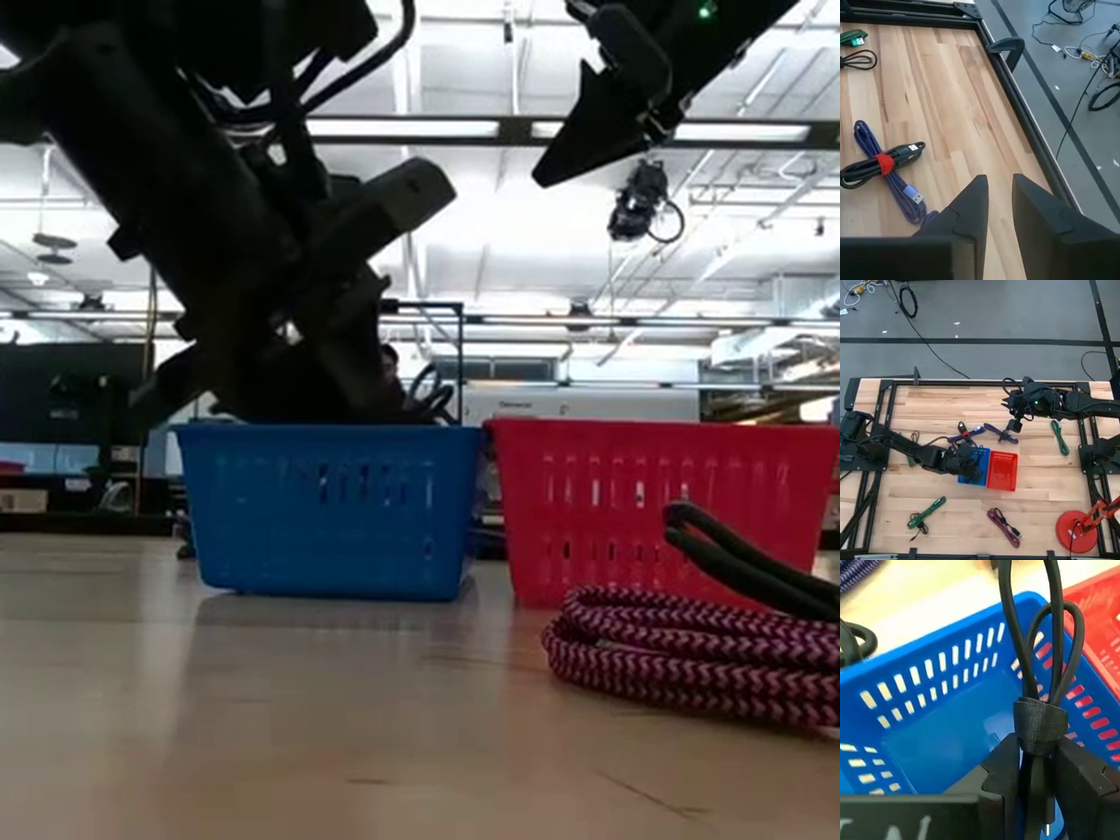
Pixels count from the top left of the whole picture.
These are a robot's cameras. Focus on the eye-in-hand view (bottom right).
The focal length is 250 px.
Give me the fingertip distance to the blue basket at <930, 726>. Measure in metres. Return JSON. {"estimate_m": 0.068}
